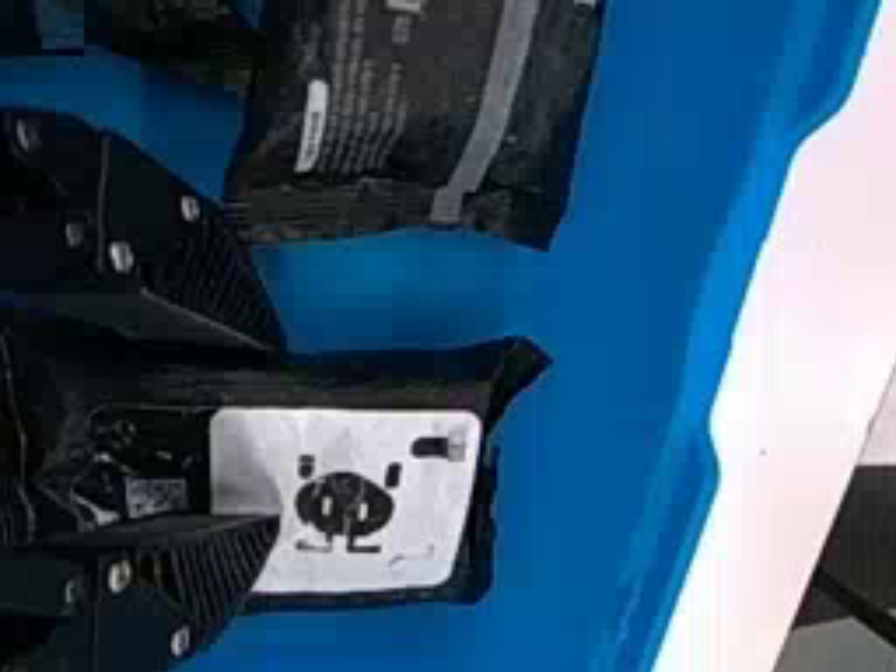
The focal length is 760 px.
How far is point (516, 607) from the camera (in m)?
0.231
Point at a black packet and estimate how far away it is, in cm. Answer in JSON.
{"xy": [418, 96], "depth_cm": 15.6}
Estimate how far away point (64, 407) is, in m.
0.166
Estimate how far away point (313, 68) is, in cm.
14.7
